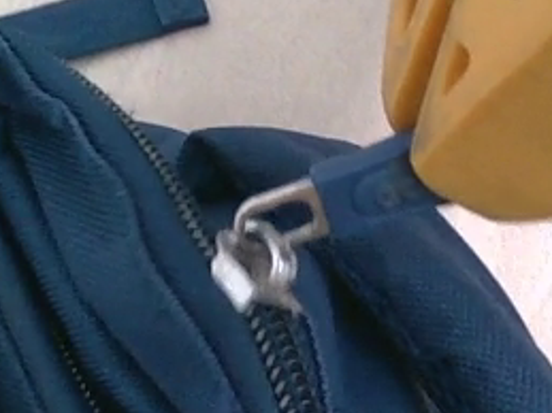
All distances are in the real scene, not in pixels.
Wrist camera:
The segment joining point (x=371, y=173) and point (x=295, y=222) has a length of 1.2 cm.
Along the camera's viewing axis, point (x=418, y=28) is 9.2 cm out.
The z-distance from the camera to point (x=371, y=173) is 9.4 cm.
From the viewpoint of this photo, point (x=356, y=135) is 24.2 cm away.
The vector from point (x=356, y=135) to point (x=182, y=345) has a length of 13.8 cm.
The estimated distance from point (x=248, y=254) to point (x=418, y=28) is 3.1 cm.
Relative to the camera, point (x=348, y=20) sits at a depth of 26.3 cm.
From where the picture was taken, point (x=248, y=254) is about 9.5 cm away.
